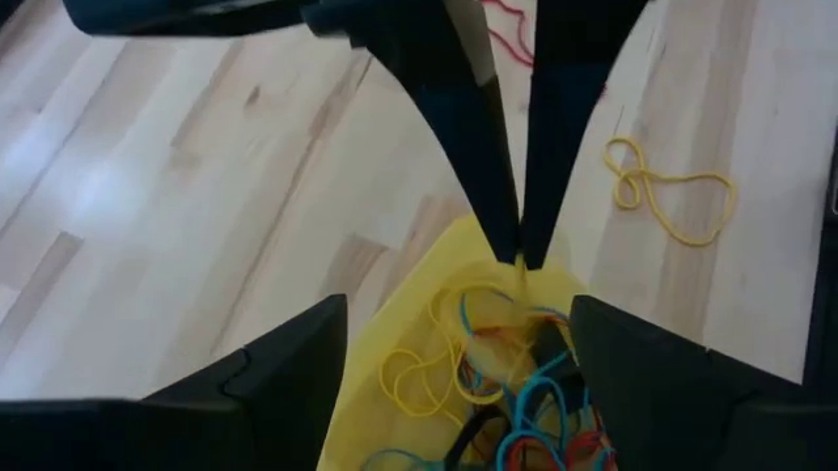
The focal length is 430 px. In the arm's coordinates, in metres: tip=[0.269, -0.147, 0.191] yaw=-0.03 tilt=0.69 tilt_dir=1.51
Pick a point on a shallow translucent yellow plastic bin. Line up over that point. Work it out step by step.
Shallow translucent yellow plastic bin: at (371, 427)
Going straight down, the gripper lands at: (432, 361)
Error right in the picture ~ -0.041 m
Error up in the picture ~ -0.042 m
Picture right, in the arm's axes = (cos(yaw), sin(yaw)) = (cos(-0.03), sin(-0.03)) = (1.000, -0.030)
Picture up, in the arm's axes = (-sin(yaw), cos(yaw)) = (0.030, 1.000)
Move = error right * picture right + error up * picture up = -0.041 * (1.000, -0.030) + (-0.042) * (0.030, 1.000) = (-0.042, -0.041) m
Goal = tip + move = (0.269, -0.147) + (-0.042, -0.041) = (0.227, -0.188) m
Distance to move = sqrt((-0.042)**2 + (-0.041)**2) = 0.059 m
Lined up already (within 0.02 m)? 0.059 >= 0.02, so no
